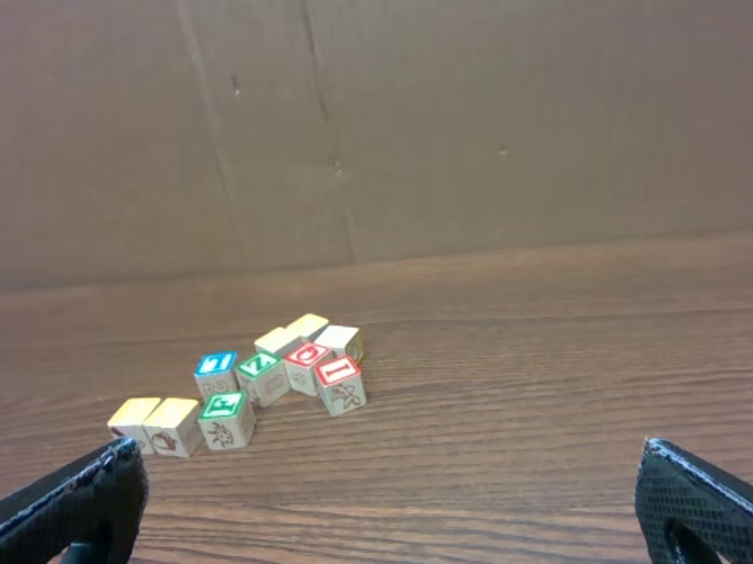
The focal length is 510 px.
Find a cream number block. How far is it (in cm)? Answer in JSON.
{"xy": [174, 433], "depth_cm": 36.4}
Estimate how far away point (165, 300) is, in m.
0.646
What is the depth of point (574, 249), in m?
0.585
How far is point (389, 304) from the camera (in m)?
0.538
